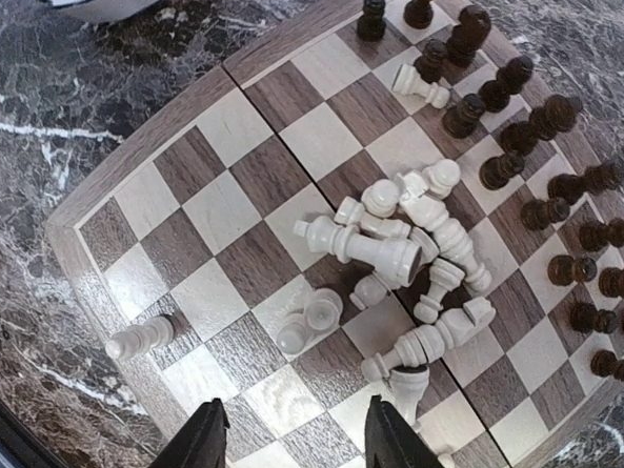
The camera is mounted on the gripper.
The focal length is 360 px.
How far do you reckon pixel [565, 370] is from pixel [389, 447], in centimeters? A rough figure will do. about 14 centimeters
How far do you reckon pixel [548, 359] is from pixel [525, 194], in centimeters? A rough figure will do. about 9 centimeters
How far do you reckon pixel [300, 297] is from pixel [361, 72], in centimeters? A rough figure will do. about 11 centimeters
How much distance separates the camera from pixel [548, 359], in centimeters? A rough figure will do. about 15 centimeters
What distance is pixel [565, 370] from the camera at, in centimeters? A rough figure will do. about 15 centimeters
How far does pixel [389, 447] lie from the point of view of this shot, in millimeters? about 72 millimeters
